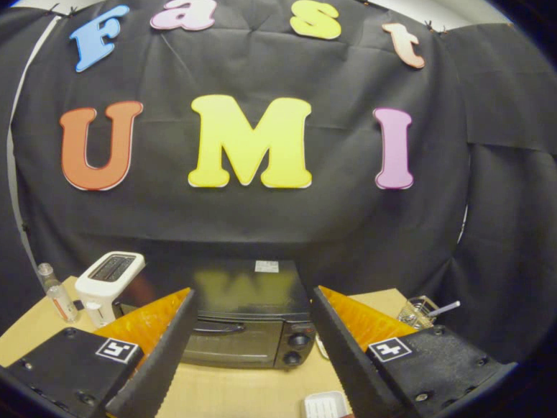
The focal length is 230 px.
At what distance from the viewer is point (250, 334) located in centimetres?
31.1

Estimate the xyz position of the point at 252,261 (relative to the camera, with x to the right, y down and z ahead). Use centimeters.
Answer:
(-5.7, 13.6, 51.0)

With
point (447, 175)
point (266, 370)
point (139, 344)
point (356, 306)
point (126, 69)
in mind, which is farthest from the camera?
point (447, 175)

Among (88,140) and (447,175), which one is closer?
(88,140)

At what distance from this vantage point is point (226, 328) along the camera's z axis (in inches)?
11.58

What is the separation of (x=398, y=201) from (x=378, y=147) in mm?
218

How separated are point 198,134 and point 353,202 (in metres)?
0.516

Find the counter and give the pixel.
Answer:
(221, 399)

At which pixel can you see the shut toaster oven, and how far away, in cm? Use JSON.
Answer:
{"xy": [249, 320], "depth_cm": 30.9}

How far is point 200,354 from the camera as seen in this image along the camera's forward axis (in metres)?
0.322

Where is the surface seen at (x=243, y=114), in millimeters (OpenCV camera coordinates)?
(-97, -311, 611)

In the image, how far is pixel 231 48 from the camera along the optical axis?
21.33 inches

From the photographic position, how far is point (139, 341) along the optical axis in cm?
7.2

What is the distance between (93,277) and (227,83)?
2.291ft

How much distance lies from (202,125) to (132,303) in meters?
0.548

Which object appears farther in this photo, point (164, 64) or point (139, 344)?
point (164, 64)

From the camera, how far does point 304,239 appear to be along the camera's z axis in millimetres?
688

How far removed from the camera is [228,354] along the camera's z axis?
0.325m

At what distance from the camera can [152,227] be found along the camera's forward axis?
608mm
